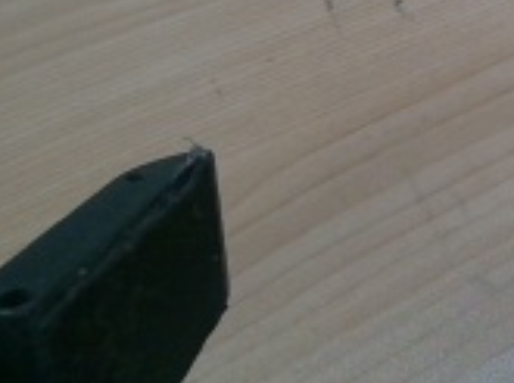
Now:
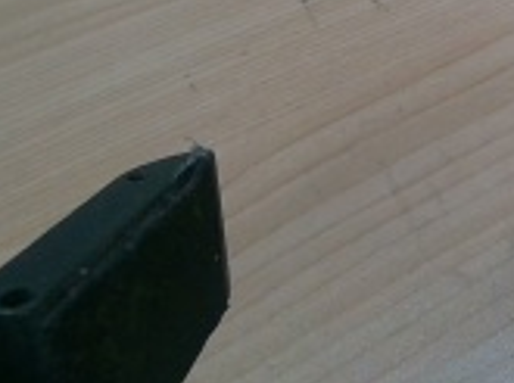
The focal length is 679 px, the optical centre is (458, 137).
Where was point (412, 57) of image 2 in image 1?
[437, 66]
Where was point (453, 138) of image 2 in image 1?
[477, 147]
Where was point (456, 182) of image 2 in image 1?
[480, 191]
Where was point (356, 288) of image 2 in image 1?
[381, 294]
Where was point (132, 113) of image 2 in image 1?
[158, 116]
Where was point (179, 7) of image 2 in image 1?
[205, 12]
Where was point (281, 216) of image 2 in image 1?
[307, 221]
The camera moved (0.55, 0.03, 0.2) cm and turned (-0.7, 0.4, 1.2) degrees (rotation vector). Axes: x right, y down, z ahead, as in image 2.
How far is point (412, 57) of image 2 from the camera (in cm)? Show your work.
Match in image 1: (437, 66)
Lens distortion: small
Without the rotation = (437, 66) rotated by (0.7, -0.4, -1.2) degrees = (431, 58)
Shift in x = 431 − 412 = 19 px
Pixels from centre = 431 − 458 = -27 px
Depth = (focal length × move right − pixels from centre × move ahead) / shift = (679 × 0.55 − (-27) × 0.2) / 19 = (373.45 − (-5.4)) / 19 = 378.85 / 19 = 19.9 cm
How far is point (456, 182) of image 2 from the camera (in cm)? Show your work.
Match in image 1: (480, 191)
Lens distortion: small
Without the rotation = (480, 191) rotated by (0.7, -0.4, -1.2) degrees = (476, 182)
Shift in x = 476 − 456 = 20 px
Pixels from centre = 476 − 458 = 18 px
Depth = (focal length × move right − pixels from centre × move ahead) / shift = (679 × 0.55 − 18 × 0.2) / 20 = (373.45 − 3.6) / 20 = 369.85 / 20 = 18.5 cm
